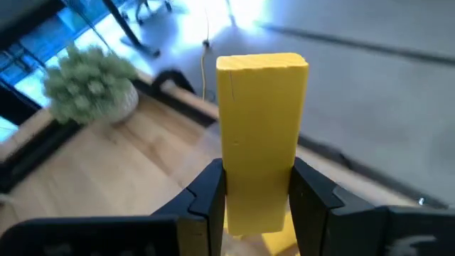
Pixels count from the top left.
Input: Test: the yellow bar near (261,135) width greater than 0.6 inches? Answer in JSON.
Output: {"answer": true}
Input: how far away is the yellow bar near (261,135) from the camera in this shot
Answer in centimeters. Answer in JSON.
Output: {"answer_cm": 8.8}
